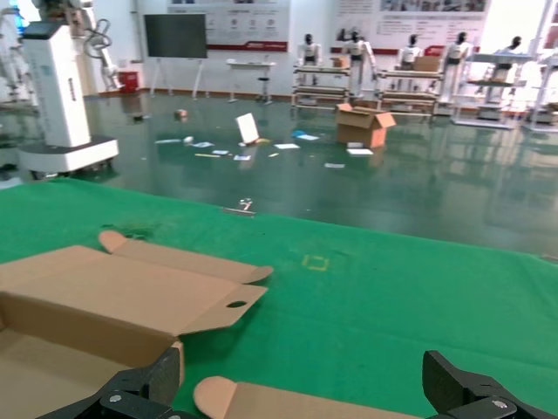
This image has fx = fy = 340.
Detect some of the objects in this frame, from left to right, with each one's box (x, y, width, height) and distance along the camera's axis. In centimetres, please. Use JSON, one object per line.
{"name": "open brown cardboard box", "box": [0, 231, 272, 188], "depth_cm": 36.4}
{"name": "white mobile robot base", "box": [18, 22, 101, 155], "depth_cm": 287.2}
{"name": "red box", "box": [119, 72, 20, 21], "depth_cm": 656.8}
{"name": "black display screen", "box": [144, 14, 64, 44], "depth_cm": 632.6}
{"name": "white desk", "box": [227, 59, 49, 44], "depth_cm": 638.9}
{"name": "white paper sheet", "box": [236, 113, 23, 31], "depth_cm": 428.8}
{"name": "humanoid robot", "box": [298, 34, 25, 52], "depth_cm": 613.0}
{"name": "small cardboard box", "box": [330, 56, 20, 12], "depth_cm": 610.1}
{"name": "small cardboard box", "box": [336, 104, 60, 44], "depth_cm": 415.6}
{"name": "humanoid robot", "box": [342, 31, 35, 66], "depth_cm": 595.2}
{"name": "white paper sheet", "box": [347, 148, 27, 8], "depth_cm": 413.4}
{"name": "small cardboard box", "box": [413, 57, 27, 15], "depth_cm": 570.3}
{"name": "humanoid robot", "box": [440, 32, 33, 71], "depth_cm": 543.8}

